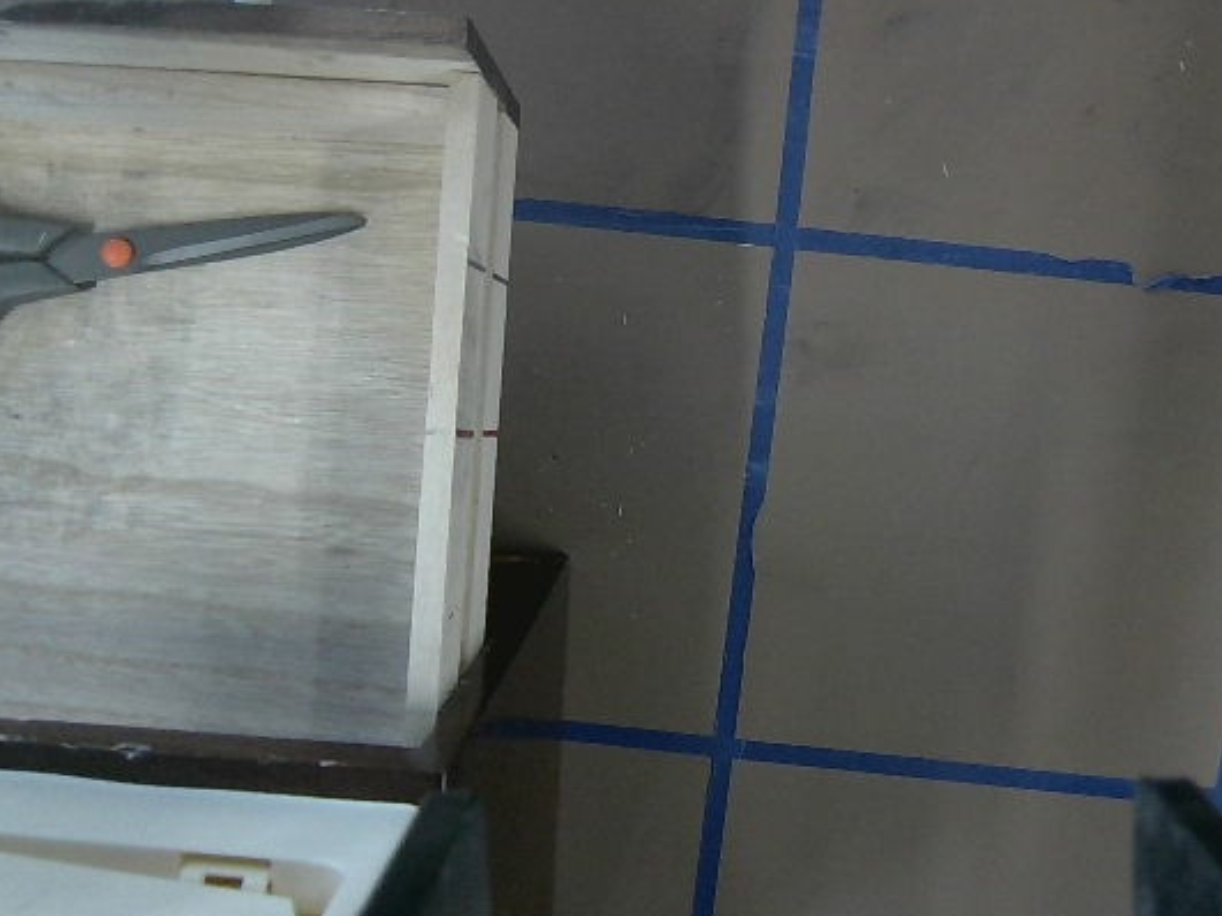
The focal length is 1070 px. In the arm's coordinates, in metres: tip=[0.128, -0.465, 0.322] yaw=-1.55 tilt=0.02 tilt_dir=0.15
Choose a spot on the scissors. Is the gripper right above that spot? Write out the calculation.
Scissors: pixel (35, 261)
Where the gripper would land: (757, 485)
Offset right in the picture: about -0.244 m
Offset up in the picture: about 0.100 m
Picture right, in the arm's axes = (cos(yaw), sin(yaw)) = (cos(-1.55), sin(-1.55)) = (0.021, -1.000)
Picture up, in the arm's axes = (-sin(yaw), cos(yaw)) = (1.000, 0.021)
Move = offset right * picture right + offset up * picture up = -0.244 * (0.021, -1.000) + 0.100 * (1.000, 0.021) = (0.095, 0.246) m
New position = tip + move = (0.128, -0.465) + (0.095, 0.246) = (0.223, -0.219) m
Length of the move = sqrt(0.095^2 + 0.246^2) = 0.264 m
Lined up (within 0.02 m)? 0.264 >= 0.02, so no
